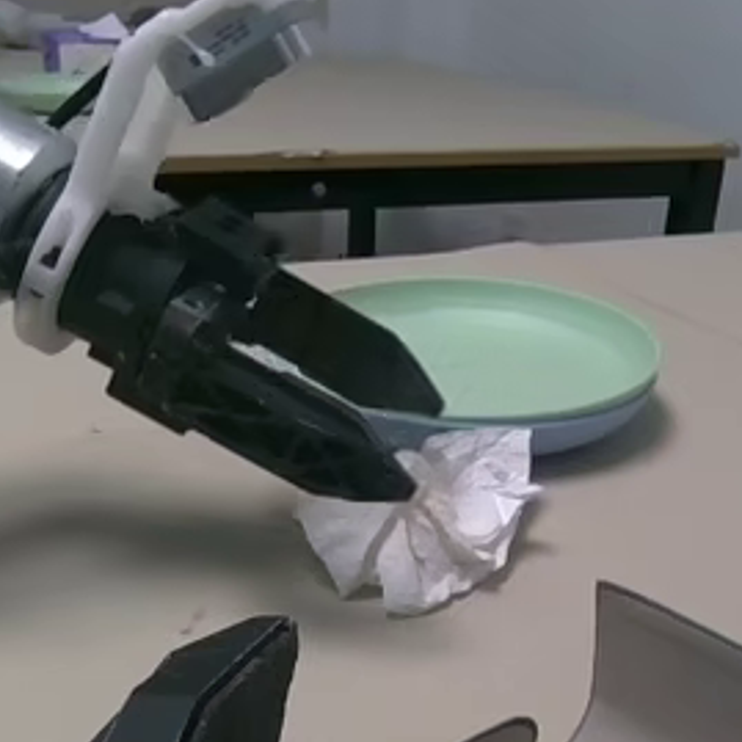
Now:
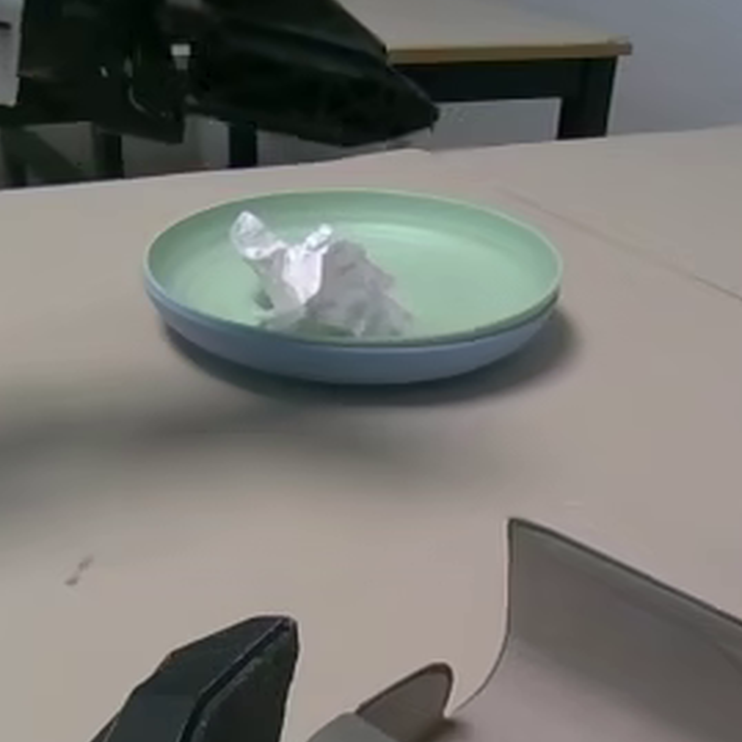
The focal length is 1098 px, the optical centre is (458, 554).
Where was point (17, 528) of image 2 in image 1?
[136, 580]
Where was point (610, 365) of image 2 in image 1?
[705, 448]
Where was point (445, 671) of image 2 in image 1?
[529, 725]
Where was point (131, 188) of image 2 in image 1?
hidden
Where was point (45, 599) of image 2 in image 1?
[158, 646]
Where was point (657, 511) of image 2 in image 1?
out of view
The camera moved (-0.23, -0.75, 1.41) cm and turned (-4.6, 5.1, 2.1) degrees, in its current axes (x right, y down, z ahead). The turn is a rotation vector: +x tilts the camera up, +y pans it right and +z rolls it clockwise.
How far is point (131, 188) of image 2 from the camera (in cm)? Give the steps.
Same point in image 1: hidden, so can't triangulate
Depth: about 67.8 cm
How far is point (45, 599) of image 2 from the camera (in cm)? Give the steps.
Same point in image 1: (158, 646)
Lens distortion: small
With the camera's turn undone = (158, 646) rotated by (4.6, -5.1, -2.1) degrees = (54, 572)
Disparity in y = 572 - 599 = -27 px
Pixels from centre = 572 - 554 = 18 px
Depth = (focal length * move down - pixels from centre * move ahead) / disparity = (1098 * (-0.75) - 18 * 1.41) / (-27) = (-823.5 - 25.38) / (-27) = -848.88 / (-27) = 31.4 cm
